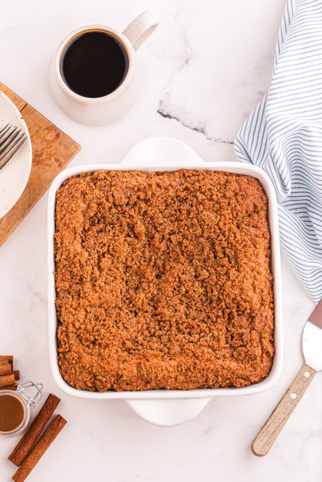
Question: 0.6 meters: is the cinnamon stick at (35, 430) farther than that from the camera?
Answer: Yes

